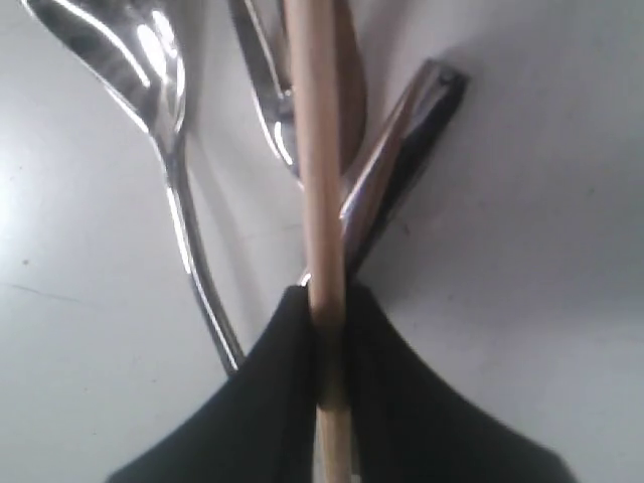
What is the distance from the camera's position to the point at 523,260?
0.417 feet

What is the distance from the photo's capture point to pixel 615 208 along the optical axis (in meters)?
0.115

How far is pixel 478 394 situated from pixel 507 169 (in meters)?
0.074

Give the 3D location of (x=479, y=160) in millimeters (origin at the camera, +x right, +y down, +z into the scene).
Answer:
(38, -14, 119)

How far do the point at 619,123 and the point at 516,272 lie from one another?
4.3cm

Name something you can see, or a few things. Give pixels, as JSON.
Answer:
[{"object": "spoon", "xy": [152, 60]}]

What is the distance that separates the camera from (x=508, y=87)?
109 millimetres

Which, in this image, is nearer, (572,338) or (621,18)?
(621,18)

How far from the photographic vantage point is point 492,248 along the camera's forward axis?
0.420ft

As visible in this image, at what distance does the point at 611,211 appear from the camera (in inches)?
4.56

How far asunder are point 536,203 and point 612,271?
1.01 inches

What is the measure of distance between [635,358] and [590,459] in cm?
4.2

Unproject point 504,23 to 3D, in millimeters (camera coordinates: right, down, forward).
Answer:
(38, -41, 104)

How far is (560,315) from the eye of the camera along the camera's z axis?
132mm

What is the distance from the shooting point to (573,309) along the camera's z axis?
0.426 feet

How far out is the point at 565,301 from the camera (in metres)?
0.129
